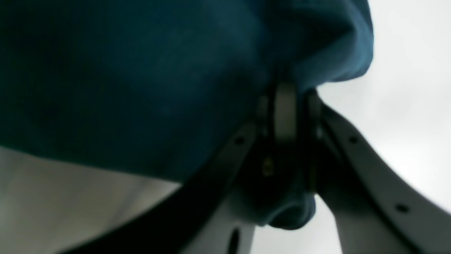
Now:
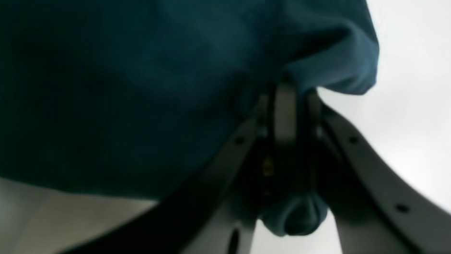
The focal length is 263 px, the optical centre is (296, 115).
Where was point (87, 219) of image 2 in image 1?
[70, 181]
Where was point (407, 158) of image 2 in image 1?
[410, 125]
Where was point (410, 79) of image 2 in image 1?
[417, 42]
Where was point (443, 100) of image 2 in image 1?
out of view
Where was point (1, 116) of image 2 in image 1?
out of view
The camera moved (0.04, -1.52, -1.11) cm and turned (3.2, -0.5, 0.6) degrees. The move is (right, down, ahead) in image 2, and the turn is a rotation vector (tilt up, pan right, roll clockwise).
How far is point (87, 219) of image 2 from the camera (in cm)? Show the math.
Match in image 1: (70, 181)
Lens distortion: small
Without the rotation = (70, 181) rotated by (-3.2, 0.5, -0.6) degrees = (71, 199)
Disparity in y = 199 − 219 = -20 px
Pixels from centre = 199 − 115 = 84 px
Depth = (focal length × move down − pixels from centre × move ahead) ÷ disparity = (263 × (-1.52) − 84 × (-1.11)) ÷ (-20) = (-399.76 − (-93.24)) ÷ (-20) = -306.52 ÷ (-20) = 15.3 cm
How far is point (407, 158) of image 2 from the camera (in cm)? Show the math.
Match in image 1: (410, 125)
Lens distortion: small
Without the rotation = (410, 125) rotated by (-3.2, 0.5, -0.6) degrees = (413, 139)
Disparity in y = 139 − 158 = -19 px
Pixels from centre = 139 − 115 = 24 px
Depth = (focal length × move down − pixels from centre × move ahead) ÷ disparity = (263 × (-1.52) − 24 × (-1.11)) ÷ (-19) = (-399.76 − (-26.64)) ÷ (-19) = -373.12 ÷ (-19) = 19.6 cm
